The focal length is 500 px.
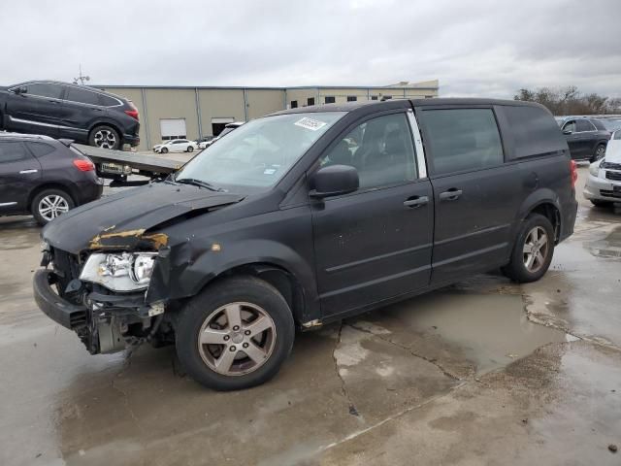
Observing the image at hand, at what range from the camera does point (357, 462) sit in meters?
2.49

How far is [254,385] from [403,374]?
99cm

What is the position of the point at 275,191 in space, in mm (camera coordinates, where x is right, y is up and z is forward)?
(-231, 269, 3273)

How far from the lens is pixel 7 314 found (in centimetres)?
471

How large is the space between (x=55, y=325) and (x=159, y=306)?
2.07 meters

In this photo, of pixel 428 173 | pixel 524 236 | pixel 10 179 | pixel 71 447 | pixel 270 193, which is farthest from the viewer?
pixel 10 179

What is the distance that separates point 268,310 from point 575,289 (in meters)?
3.40

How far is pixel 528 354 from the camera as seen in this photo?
359 cm

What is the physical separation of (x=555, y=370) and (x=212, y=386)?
226 centimetres

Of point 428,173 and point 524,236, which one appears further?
point 524,236

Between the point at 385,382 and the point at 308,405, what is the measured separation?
22.0 inches

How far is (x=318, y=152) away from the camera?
3.46m

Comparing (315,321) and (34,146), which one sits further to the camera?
(34,146)

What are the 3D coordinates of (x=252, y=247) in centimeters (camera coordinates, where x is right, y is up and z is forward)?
(-35, -9, 306)

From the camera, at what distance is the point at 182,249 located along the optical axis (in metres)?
2.88

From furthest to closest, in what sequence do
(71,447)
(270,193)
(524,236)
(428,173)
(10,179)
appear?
(10,179), (524,236), (428,173), (270,193), (71,447)

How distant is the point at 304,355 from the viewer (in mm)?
3674

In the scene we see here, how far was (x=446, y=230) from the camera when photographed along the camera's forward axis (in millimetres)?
4051

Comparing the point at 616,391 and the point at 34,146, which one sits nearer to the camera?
the point at 616,391

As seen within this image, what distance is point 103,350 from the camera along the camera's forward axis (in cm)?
292

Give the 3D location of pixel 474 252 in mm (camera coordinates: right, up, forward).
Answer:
(1425, -172, 4344)

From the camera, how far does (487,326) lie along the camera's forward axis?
4.10 meters

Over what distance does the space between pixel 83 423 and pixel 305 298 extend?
1.52 metres
